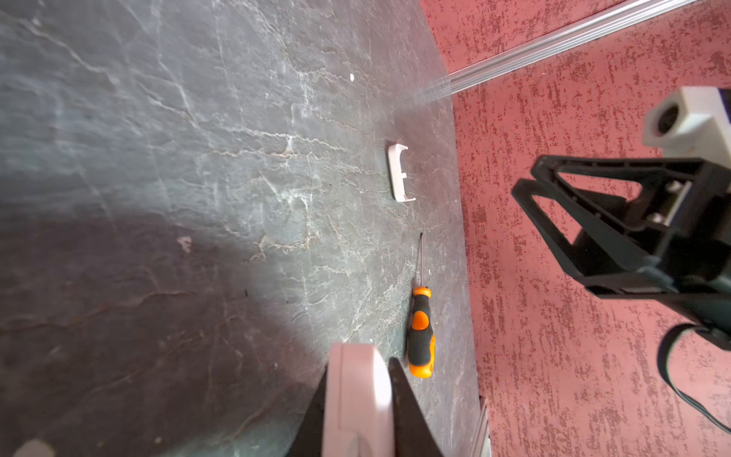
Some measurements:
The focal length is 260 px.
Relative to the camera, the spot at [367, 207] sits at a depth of 216 mm.
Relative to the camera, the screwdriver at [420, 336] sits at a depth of 245 mm.
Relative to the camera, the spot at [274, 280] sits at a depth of 127 mm.
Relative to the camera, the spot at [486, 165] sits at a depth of 639 mm.
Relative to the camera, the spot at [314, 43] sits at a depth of 177 mm.
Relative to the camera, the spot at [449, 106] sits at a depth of 592 mm.
